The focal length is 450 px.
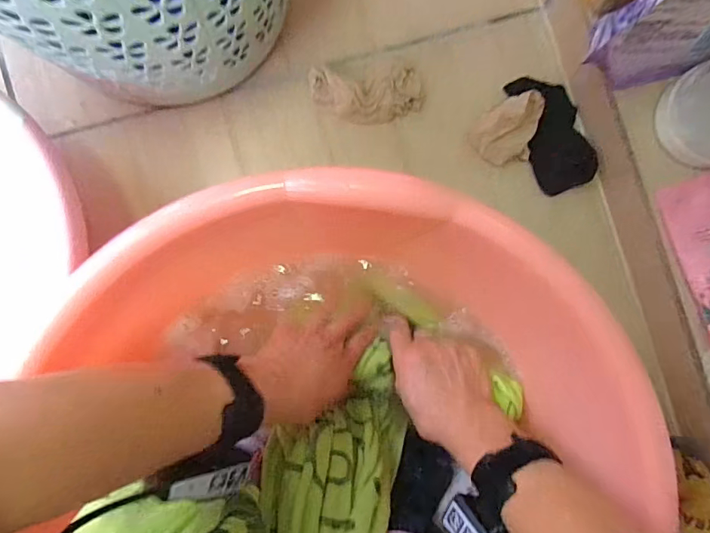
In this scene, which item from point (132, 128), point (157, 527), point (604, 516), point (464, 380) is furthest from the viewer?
point (132, 128)

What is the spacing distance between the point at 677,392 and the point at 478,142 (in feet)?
1.180

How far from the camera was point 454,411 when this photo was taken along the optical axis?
0.389 meters

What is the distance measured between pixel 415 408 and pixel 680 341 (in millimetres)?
302

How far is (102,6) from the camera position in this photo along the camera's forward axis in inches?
10.87

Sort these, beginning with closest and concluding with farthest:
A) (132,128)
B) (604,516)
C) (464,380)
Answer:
(604,516)
(464,380)
(132,128)

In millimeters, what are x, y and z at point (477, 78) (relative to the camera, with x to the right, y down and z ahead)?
(143, -221, 532)

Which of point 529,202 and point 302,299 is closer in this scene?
point 302,299

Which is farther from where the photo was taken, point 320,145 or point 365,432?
point 320,145

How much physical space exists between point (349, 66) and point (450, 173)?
17.1 cm

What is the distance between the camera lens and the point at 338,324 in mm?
434

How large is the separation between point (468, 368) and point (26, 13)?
1.372 ft

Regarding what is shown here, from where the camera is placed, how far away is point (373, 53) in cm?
51.2

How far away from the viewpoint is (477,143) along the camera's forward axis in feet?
1.670

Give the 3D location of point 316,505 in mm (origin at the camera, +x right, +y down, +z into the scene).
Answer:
(-30, 183, 346)

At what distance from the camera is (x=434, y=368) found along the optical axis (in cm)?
41.4

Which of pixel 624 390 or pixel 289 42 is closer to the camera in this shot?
pixel 624 390

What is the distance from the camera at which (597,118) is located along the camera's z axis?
0.507 m

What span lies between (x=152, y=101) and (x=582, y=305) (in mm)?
436

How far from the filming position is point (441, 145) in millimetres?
518

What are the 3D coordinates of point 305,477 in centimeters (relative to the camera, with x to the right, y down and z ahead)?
(-3.9, 16.5, 35.4)

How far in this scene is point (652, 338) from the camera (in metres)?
0.523

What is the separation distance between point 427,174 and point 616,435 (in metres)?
0.313
